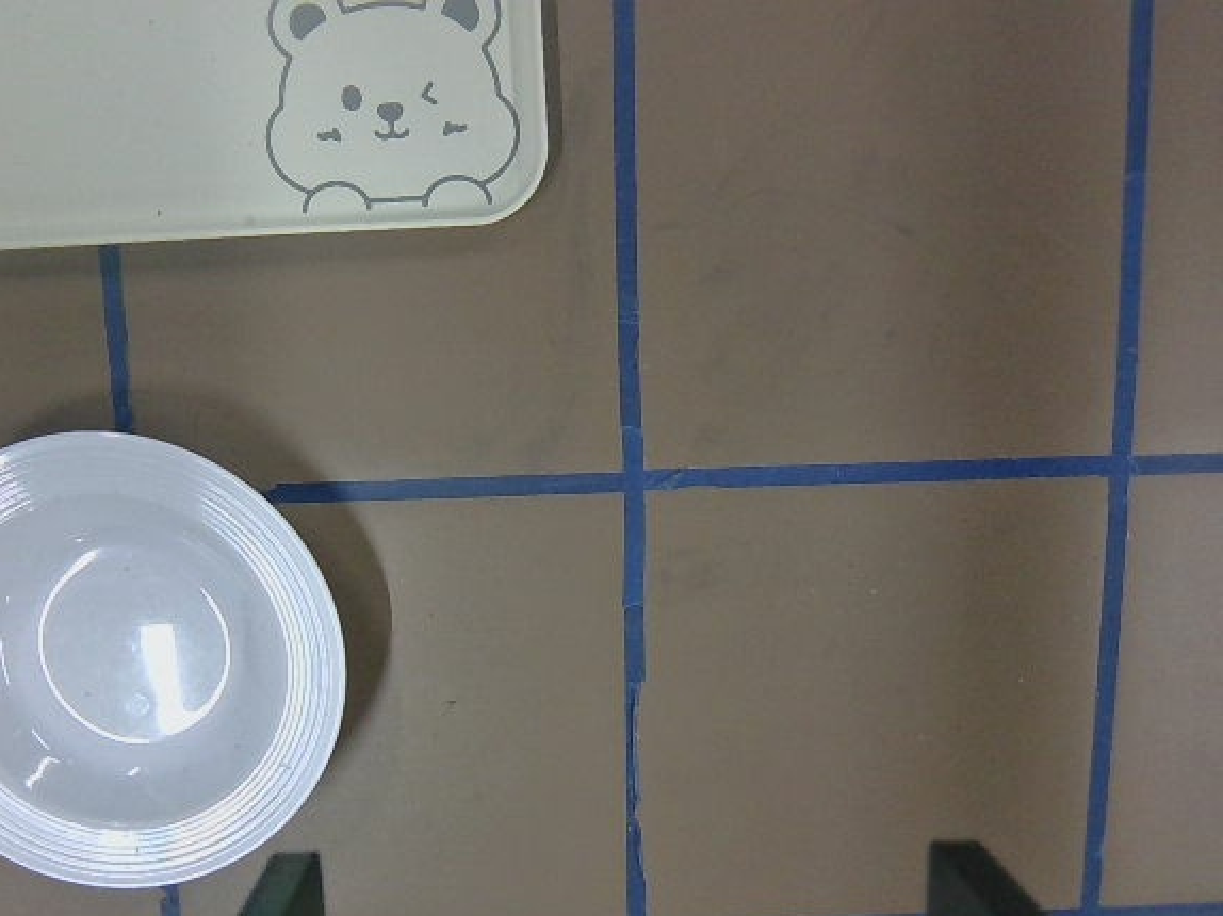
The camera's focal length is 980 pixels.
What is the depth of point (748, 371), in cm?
47.1
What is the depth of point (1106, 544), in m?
0.485
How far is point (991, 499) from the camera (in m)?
0.481
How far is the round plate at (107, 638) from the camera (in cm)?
48.6
